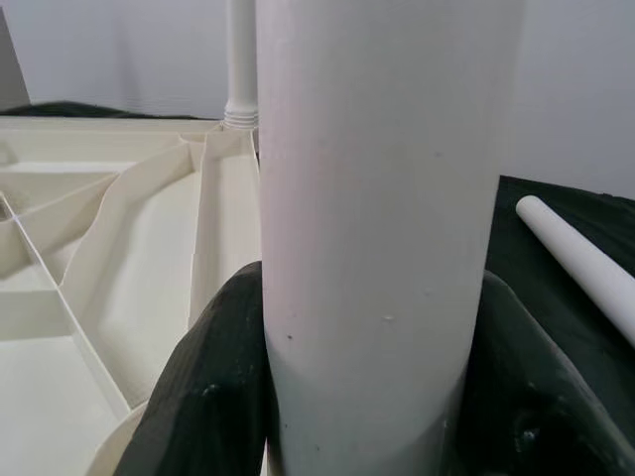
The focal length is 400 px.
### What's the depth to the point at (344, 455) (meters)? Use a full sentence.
From the viewpoint of this photo, the point at (344, 455) is 0.061 metres away.

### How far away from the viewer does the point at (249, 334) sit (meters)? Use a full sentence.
Relative to the camera, the point at (249, 334) sits at a depth of 0.063 metres.

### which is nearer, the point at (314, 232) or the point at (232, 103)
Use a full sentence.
When the point at (314, 232) and the point at (232, 103) are compared by distance to the camera, the closer is the point at (314, 232).

